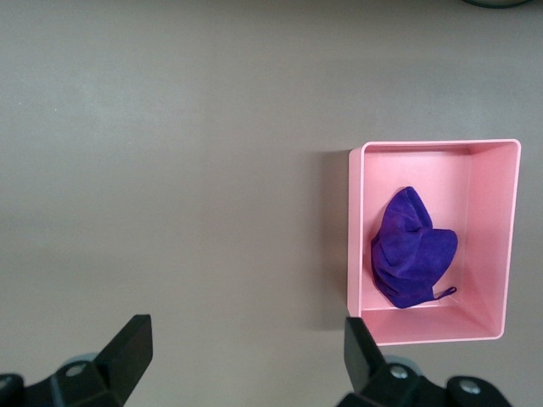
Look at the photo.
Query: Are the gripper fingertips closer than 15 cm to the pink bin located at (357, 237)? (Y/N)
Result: N.
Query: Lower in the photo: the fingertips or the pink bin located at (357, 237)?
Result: The fingertips.
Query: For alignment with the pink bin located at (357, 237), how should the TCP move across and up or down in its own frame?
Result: Right by 14.6 cm, then down by 3.2 cm.
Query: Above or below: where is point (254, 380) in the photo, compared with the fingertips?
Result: Below.
